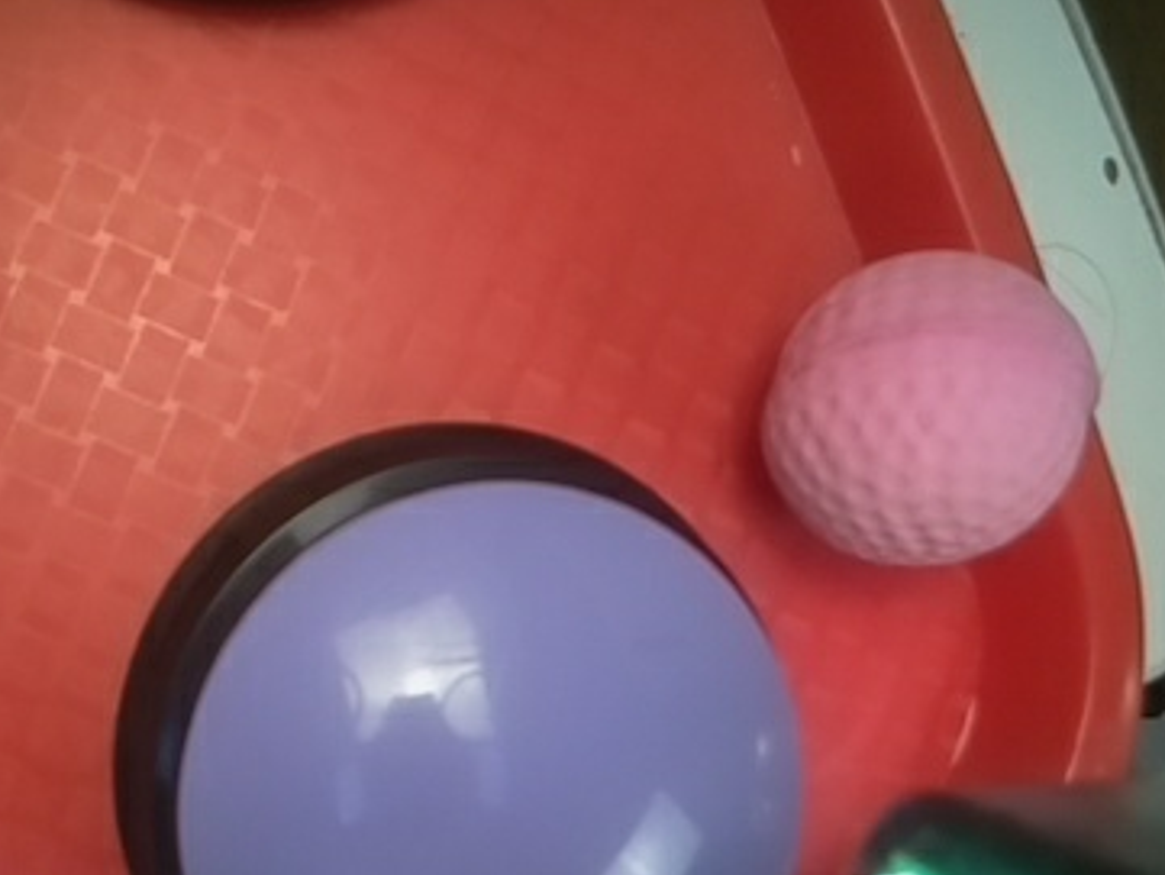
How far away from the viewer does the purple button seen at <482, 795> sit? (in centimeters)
about 11.0 centimeters

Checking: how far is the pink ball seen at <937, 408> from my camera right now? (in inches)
about 4.9 inches

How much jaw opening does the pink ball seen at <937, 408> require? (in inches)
about 1.6 inches

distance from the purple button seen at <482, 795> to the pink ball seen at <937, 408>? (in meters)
about 0.070 meters

